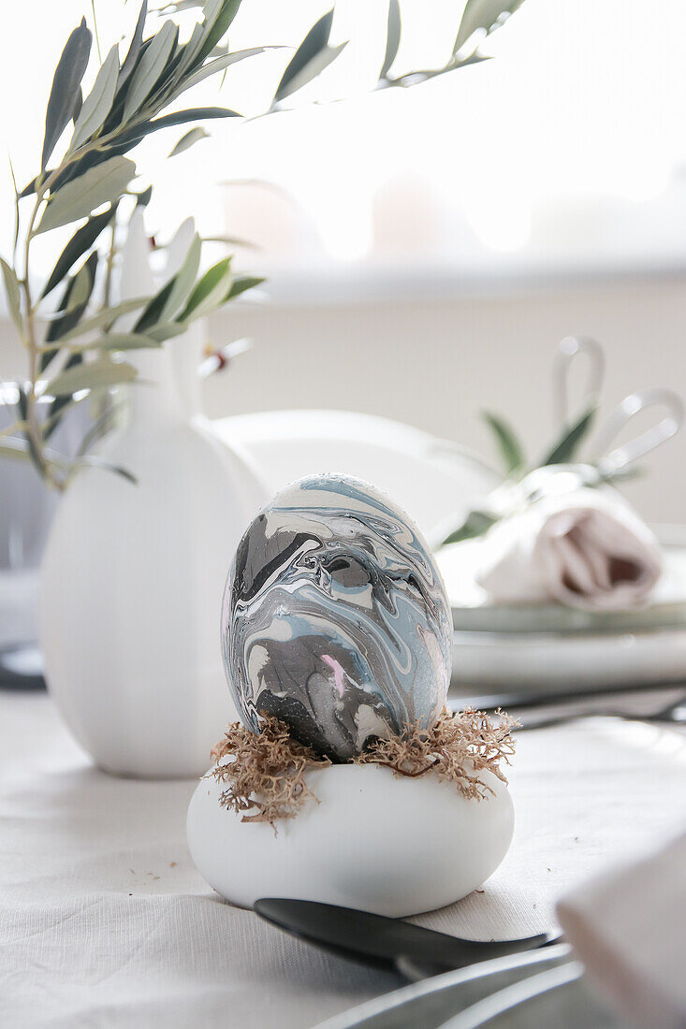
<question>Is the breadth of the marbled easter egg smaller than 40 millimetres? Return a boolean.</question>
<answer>false</answer>
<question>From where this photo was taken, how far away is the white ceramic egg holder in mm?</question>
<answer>about 334 millimetres</answer>
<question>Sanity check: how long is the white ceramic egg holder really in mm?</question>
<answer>about 73 millimetres</answer>
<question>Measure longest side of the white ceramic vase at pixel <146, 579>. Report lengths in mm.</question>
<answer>about 163 millimetres</answer>
